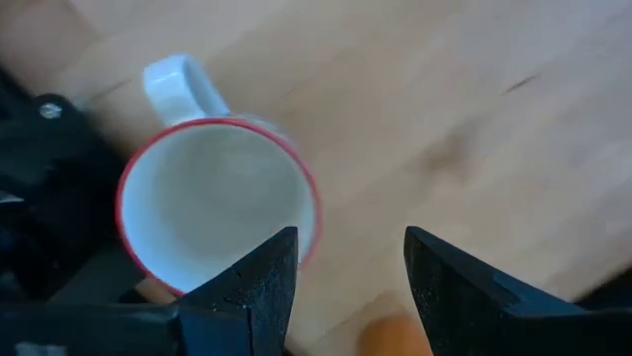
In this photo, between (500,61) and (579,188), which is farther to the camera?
(579,188)

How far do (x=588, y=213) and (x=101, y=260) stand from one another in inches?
15.98

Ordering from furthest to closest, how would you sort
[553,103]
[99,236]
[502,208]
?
1. [502,208]
2. [553,103]
3. [99,236]

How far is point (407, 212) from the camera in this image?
0.891 ft

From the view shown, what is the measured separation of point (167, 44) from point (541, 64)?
0.891 ft

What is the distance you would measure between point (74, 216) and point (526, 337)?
0.22 meters

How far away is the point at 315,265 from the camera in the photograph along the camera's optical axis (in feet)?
0.91

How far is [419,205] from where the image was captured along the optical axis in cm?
27.1

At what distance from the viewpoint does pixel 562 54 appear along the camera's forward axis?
0.806ft

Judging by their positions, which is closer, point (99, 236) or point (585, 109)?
point (99, 236)

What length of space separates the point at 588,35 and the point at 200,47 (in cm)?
28.6

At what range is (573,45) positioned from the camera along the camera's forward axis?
24.5 centimetres

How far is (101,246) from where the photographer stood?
21.2 centimetres

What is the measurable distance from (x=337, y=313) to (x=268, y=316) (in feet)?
0.81

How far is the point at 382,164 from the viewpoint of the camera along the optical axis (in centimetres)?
25.5

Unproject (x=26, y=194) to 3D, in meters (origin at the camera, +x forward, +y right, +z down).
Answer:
(0.189, -0.169, 0.009)

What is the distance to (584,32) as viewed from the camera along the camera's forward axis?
0.24m

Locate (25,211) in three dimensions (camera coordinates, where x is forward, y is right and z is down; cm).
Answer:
(17.2, -15.4, 1.8)

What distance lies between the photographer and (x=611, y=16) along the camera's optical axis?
0.793 ft

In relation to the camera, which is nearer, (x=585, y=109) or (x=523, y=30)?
(x=523, y=30)

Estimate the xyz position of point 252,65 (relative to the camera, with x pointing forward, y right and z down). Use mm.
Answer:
(221, -43, -76)

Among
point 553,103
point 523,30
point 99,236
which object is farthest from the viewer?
point 553,103

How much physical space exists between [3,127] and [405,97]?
0.25m
